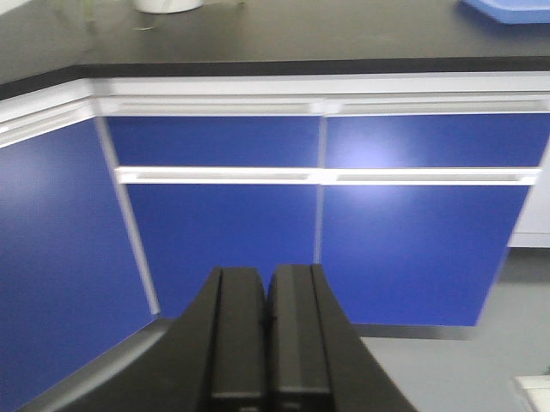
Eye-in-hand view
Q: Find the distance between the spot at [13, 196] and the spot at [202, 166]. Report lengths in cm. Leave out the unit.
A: 31.3
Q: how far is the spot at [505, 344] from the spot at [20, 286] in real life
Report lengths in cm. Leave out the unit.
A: 110.6
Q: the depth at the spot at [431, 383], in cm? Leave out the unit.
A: 99.2
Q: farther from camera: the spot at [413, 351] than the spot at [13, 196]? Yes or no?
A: Yes.
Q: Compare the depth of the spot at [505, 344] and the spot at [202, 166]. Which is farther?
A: spot at [505, 344]
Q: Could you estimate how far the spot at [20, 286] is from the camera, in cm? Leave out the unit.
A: 76.5
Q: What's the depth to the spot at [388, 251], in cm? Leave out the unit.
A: 88.9
